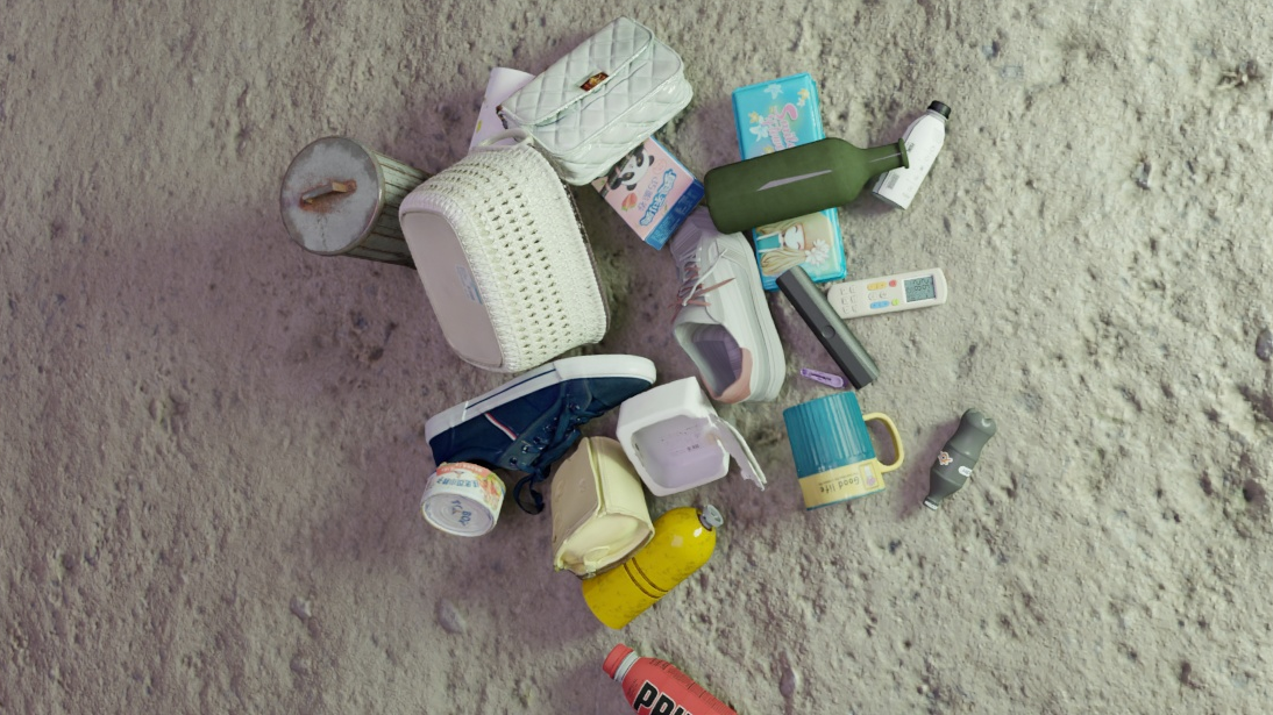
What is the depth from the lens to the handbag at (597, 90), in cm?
118.2
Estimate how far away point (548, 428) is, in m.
1.130
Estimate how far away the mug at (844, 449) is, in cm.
110.0
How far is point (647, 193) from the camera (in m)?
1.173
